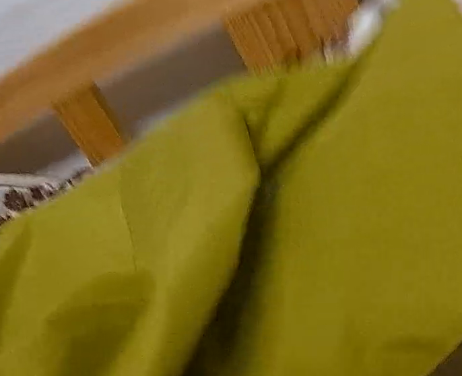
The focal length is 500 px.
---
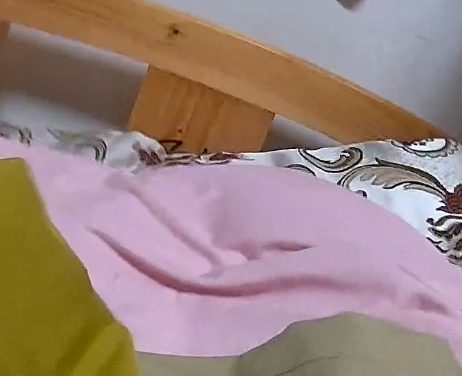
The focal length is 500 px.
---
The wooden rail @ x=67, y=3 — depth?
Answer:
40.8 centimetres.
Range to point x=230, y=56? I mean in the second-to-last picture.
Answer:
45.3 centimetres.
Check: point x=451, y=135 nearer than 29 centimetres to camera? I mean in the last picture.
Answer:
Nope.
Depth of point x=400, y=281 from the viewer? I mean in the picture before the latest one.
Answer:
18.1 centimetres.
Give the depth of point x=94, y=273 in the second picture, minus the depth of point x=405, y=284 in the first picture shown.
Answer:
4.0 centimetres.
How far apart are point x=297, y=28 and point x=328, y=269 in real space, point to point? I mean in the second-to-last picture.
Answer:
27.6 centimetres.
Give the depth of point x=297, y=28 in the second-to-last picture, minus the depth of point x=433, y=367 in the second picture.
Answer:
27.3 centimetres.
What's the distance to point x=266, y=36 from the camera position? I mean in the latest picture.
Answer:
48.6 centimetres.
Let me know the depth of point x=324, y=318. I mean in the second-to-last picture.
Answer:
19.5 centimetres.
